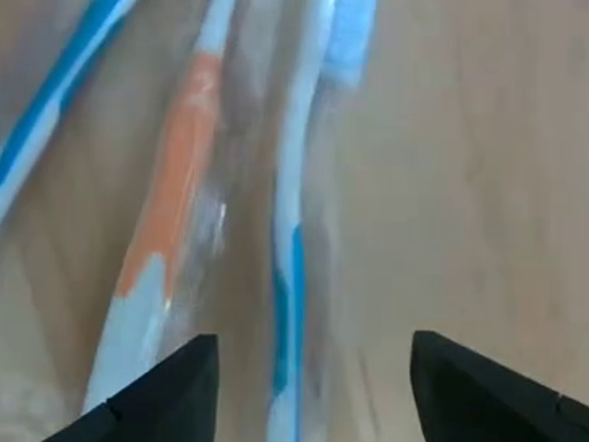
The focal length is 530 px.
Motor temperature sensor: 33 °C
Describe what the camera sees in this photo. Three toothbrush-like items in clear plastic wrapping lie on a light wooden surface, two with blue and pale handles and one with orange and pale. The two black fingers of a gripper reach in from the bottom edge. The picture is rather blurry.
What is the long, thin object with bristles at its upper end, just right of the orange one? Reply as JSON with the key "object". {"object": "toothbrush"}
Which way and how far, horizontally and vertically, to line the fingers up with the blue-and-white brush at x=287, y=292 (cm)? left: 0.8 / up: 0.6
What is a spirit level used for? It is used to check whether a surface is perfectly horizontal or vertical.
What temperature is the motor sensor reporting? 33 °C
